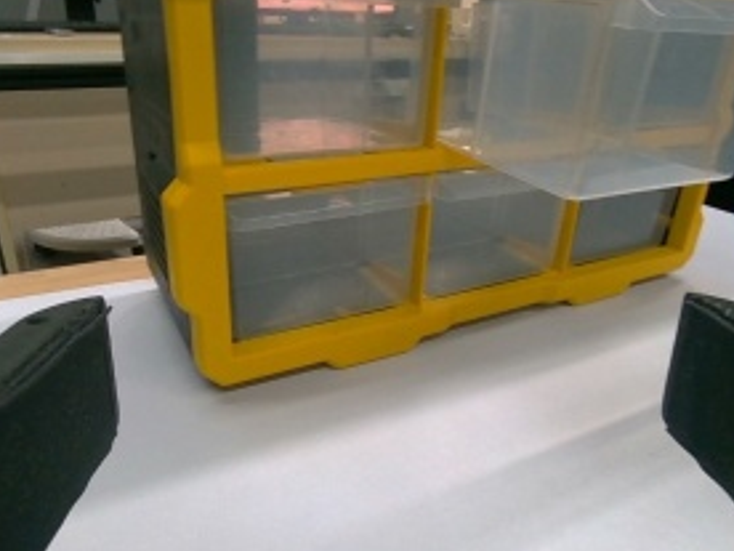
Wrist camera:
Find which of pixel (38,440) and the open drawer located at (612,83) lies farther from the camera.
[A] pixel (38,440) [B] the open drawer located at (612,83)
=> B
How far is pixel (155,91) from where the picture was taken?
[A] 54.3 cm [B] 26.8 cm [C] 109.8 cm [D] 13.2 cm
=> B
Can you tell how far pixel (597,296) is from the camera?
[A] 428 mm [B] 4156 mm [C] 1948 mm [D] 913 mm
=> A
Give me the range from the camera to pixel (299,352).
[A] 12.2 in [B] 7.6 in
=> A
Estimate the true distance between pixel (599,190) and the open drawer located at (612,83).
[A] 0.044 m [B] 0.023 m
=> A
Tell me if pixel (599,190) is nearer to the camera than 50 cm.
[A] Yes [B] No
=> A
